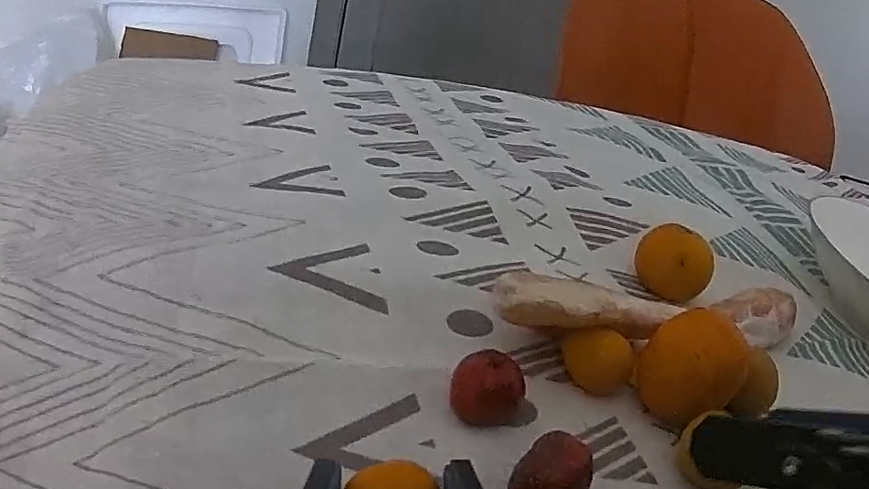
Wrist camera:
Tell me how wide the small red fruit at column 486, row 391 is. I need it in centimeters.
2.3 centimeters
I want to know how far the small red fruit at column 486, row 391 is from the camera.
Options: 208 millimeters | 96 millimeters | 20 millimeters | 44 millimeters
208 millimeters
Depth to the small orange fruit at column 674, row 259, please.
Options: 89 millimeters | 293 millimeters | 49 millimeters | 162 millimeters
293 millimeters
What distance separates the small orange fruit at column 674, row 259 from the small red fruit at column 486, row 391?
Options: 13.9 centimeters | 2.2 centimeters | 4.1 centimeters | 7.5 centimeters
13.9 centimeters
